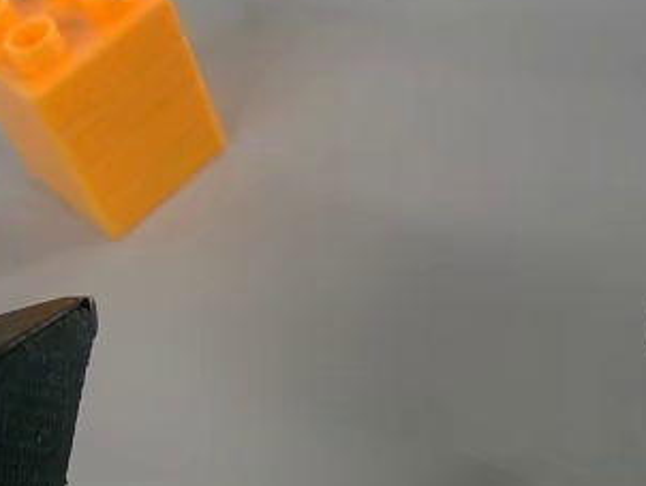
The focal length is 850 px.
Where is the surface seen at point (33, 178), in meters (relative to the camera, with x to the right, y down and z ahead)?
(-0.062, -0.014, 0.182)

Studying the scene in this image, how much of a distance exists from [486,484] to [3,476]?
0.218ft

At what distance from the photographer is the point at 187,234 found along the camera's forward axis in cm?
16.1

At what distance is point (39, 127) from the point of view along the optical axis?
151 millimetres

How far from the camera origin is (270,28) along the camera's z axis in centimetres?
19.5

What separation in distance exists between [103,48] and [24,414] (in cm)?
8.9

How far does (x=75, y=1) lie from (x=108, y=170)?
1.24 inches

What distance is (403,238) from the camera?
0.147 metres

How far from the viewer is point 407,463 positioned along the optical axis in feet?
0.388

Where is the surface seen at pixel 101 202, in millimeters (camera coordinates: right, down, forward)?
(-42, -8, 160)

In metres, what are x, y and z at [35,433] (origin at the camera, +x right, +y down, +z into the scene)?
(-0.027, 0.018, 0.079)

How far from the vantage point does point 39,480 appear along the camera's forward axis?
0.079 metres

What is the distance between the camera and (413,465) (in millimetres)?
118

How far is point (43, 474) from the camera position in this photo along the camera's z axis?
81mm

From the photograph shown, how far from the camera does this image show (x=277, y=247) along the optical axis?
0.500 feet

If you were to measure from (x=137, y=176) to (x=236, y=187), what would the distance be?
0.063 ft
